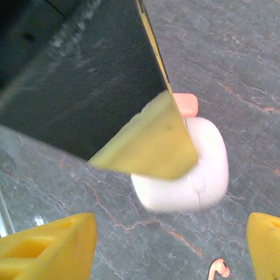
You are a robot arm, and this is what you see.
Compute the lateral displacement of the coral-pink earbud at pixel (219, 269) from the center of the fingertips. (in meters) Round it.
0.06 m to the right
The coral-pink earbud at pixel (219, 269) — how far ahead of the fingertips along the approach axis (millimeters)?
112 mm
